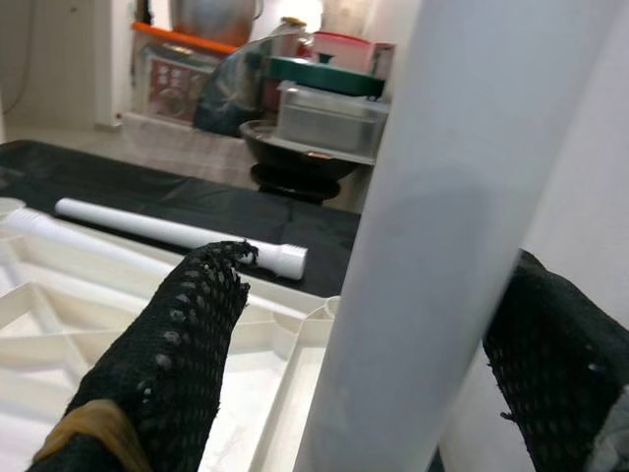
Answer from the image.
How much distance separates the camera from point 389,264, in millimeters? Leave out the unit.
69
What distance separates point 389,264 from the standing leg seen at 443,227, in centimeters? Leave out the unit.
1.1
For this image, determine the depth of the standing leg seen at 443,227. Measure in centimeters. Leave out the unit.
6.5
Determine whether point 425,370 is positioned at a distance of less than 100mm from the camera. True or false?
true
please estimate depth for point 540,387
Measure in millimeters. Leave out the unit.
68
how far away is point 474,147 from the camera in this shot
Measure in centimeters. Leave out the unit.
6.2
